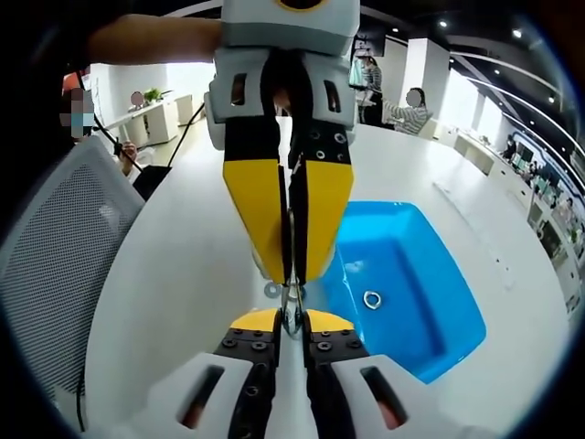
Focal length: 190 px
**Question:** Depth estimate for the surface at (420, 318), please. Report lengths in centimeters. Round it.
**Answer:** About 14 centimeters

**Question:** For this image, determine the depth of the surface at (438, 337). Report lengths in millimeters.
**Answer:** About 121 millimeters

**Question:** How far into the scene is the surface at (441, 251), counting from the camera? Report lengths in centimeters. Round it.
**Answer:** About 15 centimeters

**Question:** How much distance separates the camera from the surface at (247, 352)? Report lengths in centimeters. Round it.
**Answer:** About 6 centimeters

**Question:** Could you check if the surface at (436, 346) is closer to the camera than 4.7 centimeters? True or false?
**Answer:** False

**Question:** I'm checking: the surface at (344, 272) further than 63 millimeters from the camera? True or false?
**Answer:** True

